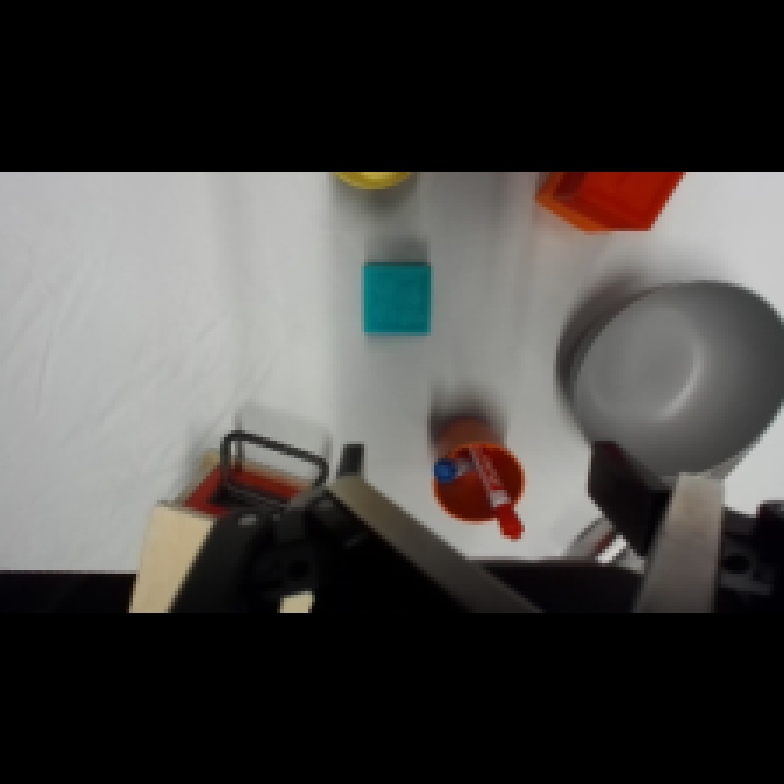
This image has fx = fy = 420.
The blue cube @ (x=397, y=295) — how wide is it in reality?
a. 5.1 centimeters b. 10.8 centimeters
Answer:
a
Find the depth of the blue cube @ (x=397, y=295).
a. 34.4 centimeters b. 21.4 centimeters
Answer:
a
